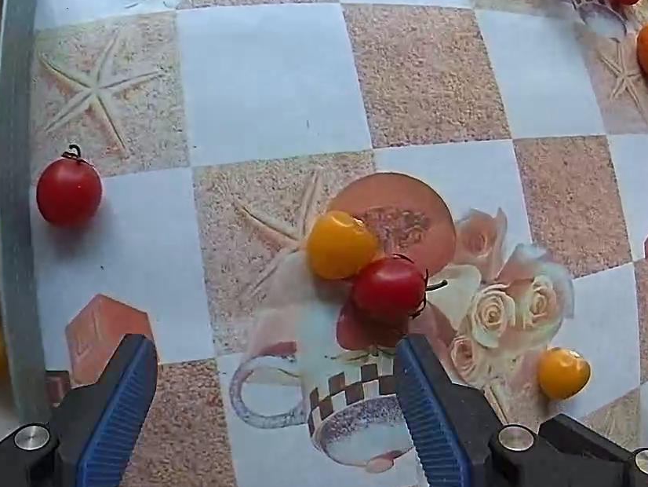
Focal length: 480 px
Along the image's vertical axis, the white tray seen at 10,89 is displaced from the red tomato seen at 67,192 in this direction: up.
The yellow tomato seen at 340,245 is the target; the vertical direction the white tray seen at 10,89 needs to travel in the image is down.
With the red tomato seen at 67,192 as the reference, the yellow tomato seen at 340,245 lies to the right in the picture.
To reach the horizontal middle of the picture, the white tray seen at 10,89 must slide right.
